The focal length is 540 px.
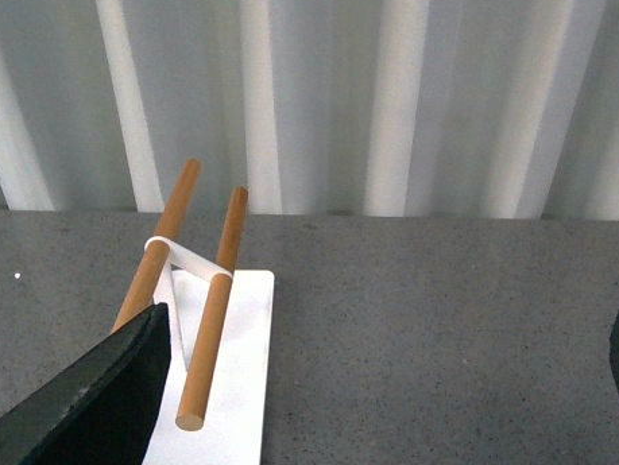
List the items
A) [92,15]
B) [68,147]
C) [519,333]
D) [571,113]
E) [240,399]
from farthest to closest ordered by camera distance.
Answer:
[68,147]
[571,113]
[92,15]
[519,333]
[240,399]

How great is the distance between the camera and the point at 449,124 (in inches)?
24.44

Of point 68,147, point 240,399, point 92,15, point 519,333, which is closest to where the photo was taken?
point 240,399

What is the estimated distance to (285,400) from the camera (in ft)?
1.426

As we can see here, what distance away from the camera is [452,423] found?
0.416 metres

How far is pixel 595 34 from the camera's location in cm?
54.9

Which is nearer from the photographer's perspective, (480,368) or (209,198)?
(480,368)

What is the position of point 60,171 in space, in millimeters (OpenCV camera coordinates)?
(-301, -74, 661)

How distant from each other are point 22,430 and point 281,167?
56.5 cm

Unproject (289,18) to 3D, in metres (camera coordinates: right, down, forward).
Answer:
(-0.020, -0.214, 0.532)

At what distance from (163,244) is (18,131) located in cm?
35.2

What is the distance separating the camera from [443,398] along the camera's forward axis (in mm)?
437

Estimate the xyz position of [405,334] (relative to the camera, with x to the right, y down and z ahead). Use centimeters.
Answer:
(8.9, 9.4, 49.6)

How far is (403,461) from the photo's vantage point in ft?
1.280

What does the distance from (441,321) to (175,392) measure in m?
0.248

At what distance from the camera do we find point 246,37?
21.72 inches

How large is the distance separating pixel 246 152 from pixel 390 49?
21.0cm

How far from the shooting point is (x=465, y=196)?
69.0cm

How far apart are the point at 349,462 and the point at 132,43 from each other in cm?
43.4

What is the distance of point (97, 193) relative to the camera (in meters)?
0.710

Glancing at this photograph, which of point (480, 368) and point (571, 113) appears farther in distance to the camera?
point (571, 113)

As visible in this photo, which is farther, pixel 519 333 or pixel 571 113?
pixel 571 113

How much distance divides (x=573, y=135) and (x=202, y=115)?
1.474 feet
